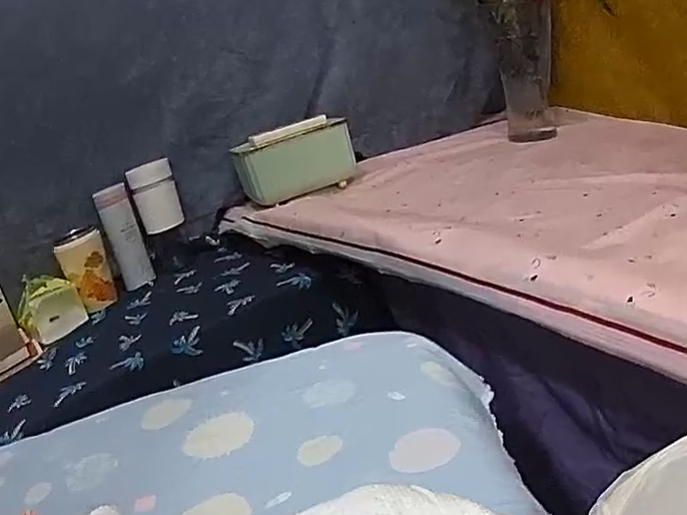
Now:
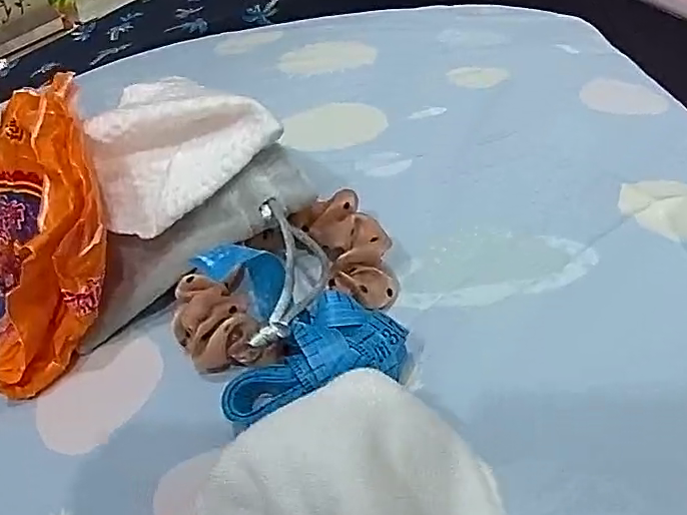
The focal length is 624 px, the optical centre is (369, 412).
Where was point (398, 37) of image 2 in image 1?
[271, 404]
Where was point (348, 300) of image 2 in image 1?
out of view
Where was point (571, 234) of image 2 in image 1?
out of view
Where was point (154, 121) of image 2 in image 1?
out of view
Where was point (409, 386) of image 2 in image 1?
out of view
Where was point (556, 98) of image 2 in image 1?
[370, 465]
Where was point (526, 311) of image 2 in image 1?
out of view
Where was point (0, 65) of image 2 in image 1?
out of view
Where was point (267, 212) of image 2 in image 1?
out of view
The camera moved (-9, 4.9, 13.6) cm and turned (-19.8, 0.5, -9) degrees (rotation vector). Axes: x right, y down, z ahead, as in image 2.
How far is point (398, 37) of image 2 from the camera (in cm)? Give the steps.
In image 1: (271, 404)
Lens distortion: too large to triangulate
Depth ~ 35.5 cm
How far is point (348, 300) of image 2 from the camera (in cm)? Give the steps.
In image 1: out of view, so can't triangulate
Depth ~ 16.4 cm
